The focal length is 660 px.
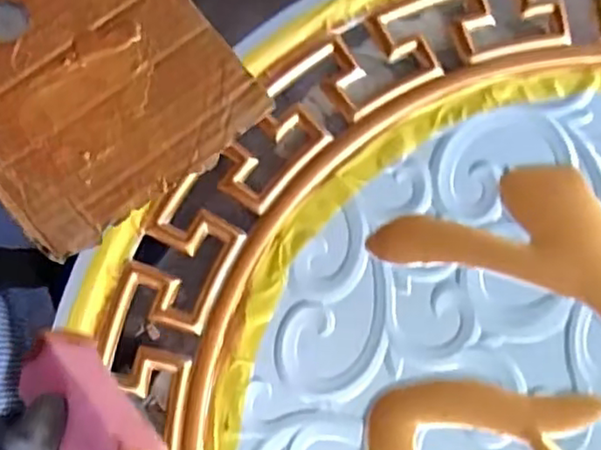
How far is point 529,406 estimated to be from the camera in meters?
0.462

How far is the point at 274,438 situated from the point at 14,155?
0.247m

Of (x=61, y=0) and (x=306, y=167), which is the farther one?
(x=306, y=167)

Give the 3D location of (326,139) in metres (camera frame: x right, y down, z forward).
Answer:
(0.018, -0.063, 0.507)

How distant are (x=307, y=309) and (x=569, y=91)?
0.881 feet

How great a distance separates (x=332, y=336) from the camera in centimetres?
46.5

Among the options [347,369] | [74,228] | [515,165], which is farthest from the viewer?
[515,165]

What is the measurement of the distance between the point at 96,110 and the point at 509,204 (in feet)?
0.994

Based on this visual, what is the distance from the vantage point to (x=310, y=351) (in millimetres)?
460

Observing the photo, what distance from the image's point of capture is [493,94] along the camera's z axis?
0.529 meters

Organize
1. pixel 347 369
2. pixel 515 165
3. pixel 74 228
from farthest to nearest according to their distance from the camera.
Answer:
pixel 515 165 > pixel 347 369 > pixel 74 228

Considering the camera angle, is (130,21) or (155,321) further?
(155,321)

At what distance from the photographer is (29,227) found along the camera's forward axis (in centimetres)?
35.4

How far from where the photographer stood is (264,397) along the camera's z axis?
1.473 feet

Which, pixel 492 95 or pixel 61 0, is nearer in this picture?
pixel 61 0

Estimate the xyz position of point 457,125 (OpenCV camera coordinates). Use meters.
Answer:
(0.117, -0.074, 0.521)

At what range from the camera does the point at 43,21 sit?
38.3 centimetres

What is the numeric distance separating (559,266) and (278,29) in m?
0.279

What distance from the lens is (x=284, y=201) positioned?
0.490 metres

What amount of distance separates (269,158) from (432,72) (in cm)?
14.4

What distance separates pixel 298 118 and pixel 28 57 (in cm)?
20.5

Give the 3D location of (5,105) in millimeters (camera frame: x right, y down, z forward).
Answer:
(-168, -69, 366)

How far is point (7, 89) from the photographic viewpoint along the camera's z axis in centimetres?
37.0
